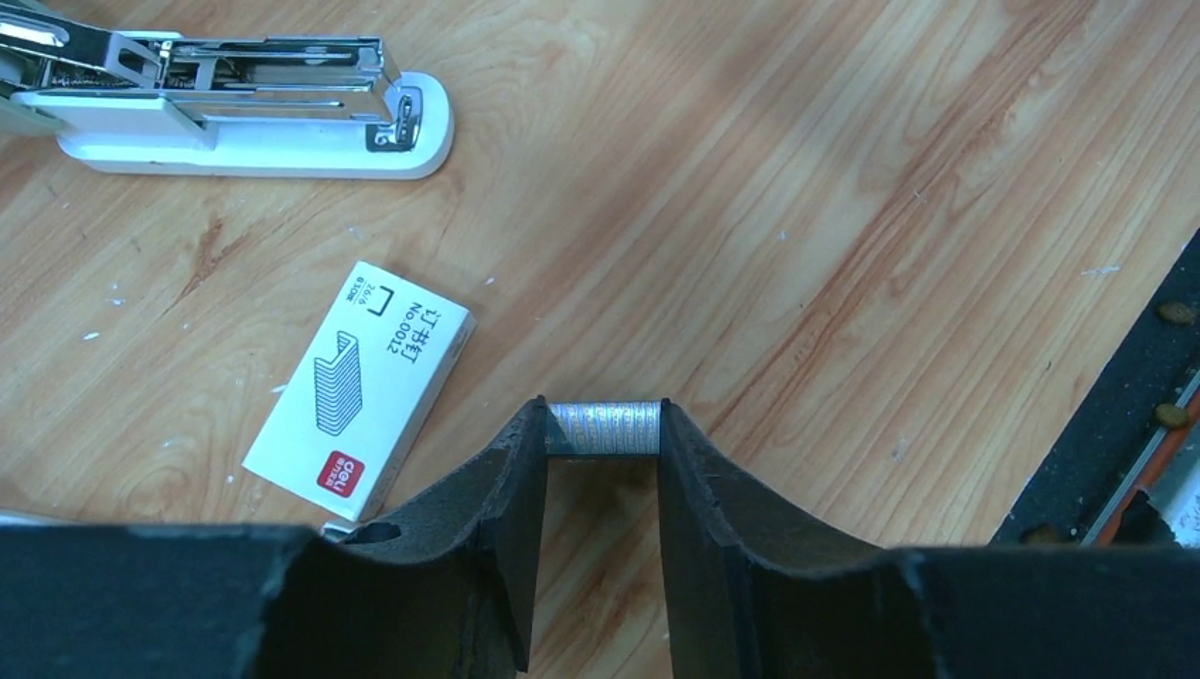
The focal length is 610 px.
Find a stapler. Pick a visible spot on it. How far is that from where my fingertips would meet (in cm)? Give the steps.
Where the fingertips would meet: pixel (605, 417), depth ≈ 14.9 cm
Stapler: pixel (156, 102), depth ≈ 14.3 cm
Ahead = object depth - fingertip depth = 14.3 - 14.9 = -0.6 cm
Right of the fingertips ≈ -10.7 cm
Down from the fingertips ≈ -7.5 cm
Distance = sqrt(ahead^2 + right^2 + down^2) = sqrt((-0.6)^2 + (-10.7)^2 + (-7.5)^2) = 13.1 cm
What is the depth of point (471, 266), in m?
0.163
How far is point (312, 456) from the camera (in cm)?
13.6
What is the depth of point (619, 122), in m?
0.172
